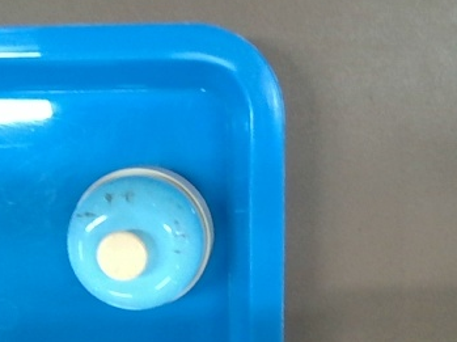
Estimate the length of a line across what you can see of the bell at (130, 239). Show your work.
Actual size ≈ 6.1 cm
Opposite edges: (68, 239), (212, 239)
Size in pixels = 212 - 68 = 144 px
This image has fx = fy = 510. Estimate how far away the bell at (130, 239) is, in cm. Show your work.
Depth = focal length × actual size / size in pixels = 510 × 6.1 / 144 = 21.6 cm
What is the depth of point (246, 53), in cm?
20.0
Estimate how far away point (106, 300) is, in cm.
21.4
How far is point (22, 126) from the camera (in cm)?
23.8
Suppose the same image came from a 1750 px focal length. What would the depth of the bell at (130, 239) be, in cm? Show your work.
Depth = focal length × actual size / size in pixels = 1750 × 6.1 / 144 = 74.1 cm
